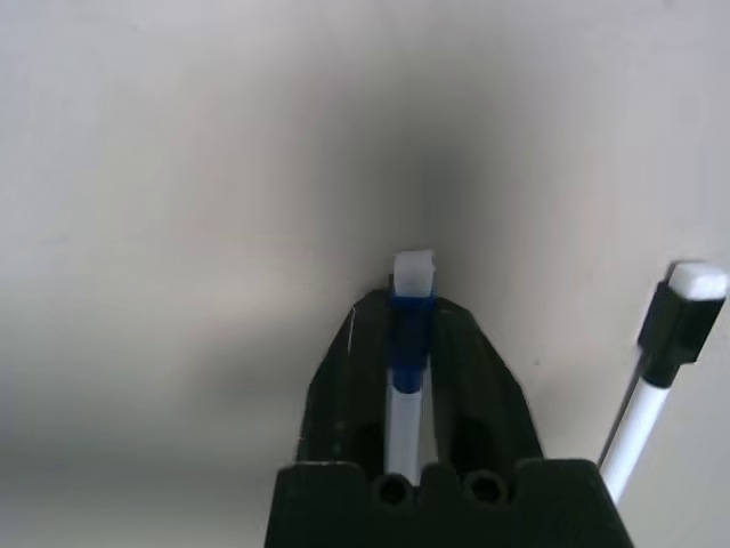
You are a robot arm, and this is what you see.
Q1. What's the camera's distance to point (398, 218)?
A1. 109 millimetres

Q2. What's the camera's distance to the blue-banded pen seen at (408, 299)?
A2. 115 millimetres

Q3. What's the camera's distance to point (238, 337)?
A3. 120 millimetres

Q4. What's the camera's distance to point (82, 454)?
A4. 135 millimetres

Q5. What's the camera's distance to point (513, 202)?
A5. 109 millimetres

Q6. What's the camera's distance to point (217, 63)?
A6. 89 millimetres

